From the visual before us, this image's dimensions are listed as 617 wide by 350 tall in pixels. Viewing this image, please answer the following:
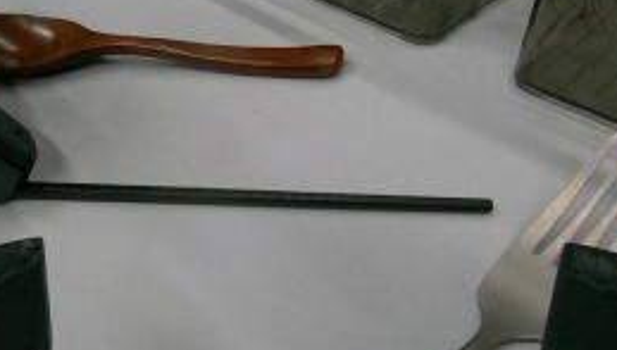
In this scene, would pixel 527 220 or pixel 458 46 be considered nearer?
pixel 527 220

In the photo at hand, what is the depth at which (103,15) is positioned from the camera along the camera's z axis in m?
0.27

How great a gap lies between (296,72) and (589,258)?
0.15 m

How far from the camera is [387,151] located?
0.18 metres

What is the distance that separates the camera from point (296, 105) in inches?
8.07

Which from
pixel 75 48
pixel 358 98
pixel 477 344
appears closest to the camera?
pixel 477 344

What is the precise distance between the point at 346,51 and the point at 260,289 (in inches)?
4.73

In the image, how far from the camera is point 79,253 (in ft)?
0.53

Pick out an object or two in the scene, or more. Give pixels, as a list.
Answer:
- fork (561, 241)

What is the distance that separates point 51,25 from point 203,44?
73mm

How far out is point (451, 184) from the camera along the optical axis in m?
0.17

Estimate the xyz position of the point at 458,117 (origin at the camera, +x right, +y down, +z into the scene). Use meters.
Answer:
(0.052, -0.020, 0.194)

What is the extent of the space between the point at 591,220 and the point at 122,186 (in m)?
0.15

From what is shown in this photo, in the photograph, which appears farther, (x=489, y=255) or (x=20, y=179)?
(x=20, y=179)

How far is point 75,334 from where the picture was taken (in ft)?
0.46

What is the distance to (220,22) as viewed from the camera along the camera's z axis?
0.830 feet

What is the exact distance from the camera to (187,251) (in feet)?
0.52

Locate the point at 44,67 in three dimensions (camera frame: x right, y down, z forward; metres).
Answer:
(-0.120, -0.049, 0.226)
